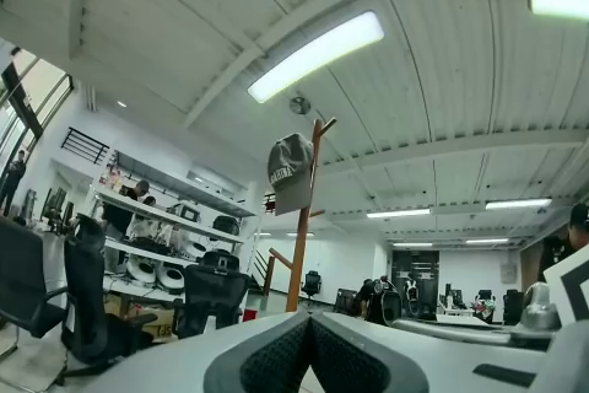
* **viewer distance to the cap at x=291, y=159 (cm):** 49.4
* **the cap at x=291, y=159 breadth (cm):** 11.2
